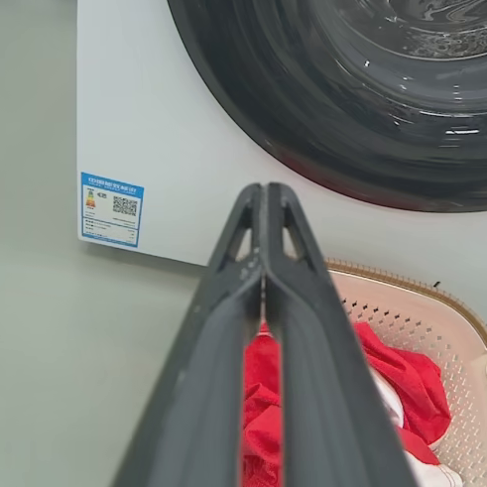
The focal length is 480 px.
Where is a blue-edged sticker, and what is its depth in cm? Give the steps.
Location: (111, 197)
Opposite edges: (80, 204), (140, 217)
Apparent size = √((140 - 80)² + (217 - 204)²) = 61 px
True size ≈ 7.4 cm
Depth = focal length × true size / apparent size = 480 × 7.4 / 61 = 58.2 cm
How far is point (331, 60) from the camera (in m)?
0.412
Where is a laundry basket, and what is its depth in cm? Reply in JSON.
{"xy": [420, 318], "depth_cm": 52.6}
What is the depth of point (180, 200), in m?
0.553
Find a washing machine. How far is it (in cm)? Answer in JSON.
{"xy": [445, 11], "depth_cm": 41.8}
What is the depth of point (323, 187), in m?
0.515
